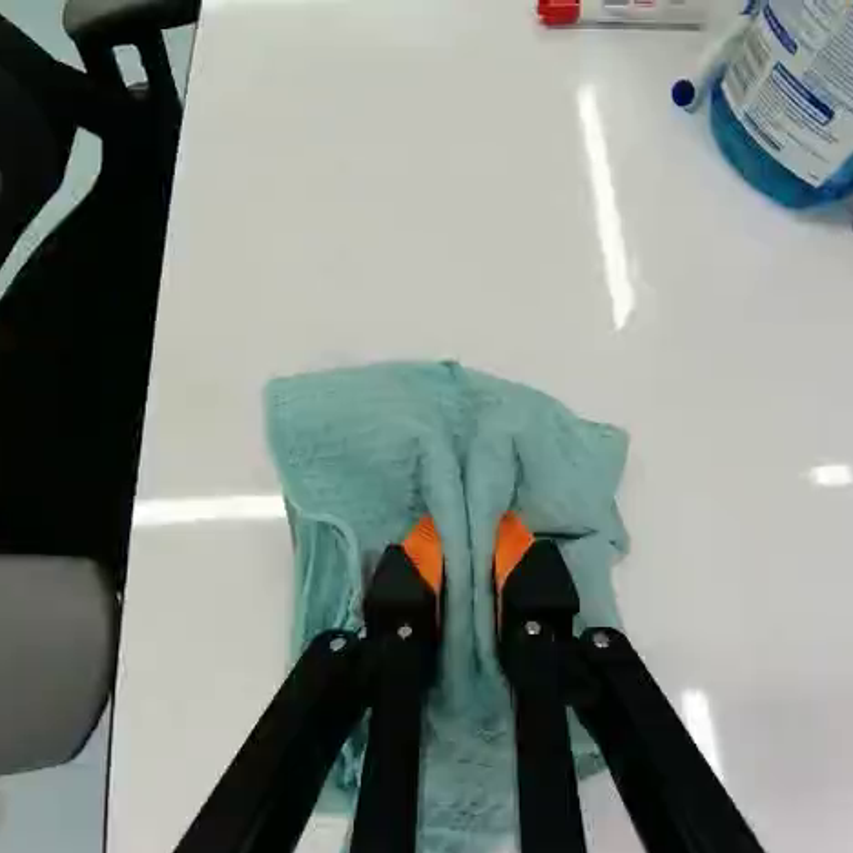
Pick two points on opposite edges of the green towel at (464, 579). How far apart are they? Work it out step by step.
Physical size ≈ 17.7 cm
Edge pixels: (438, 363), (496, 844)
Size in pixels = √((496 - 438)² + (844 - 363)²) = 484 px
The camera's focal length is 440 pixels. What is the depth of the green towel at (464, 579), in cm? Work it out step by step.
Depth = focal length × physical size / size in pixels = 440 × 17.7 / 484 = 16.1 cm
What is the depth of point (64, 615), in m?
0.20
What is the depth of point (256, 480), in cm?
22.0
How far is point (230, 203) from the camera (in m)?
0.26
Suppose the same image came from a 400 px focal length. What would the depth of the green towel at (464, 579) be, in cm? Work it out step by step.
Depth = focal length × physical size / size in pixels = 400 × 17.7 / 484 = 14.6 cm
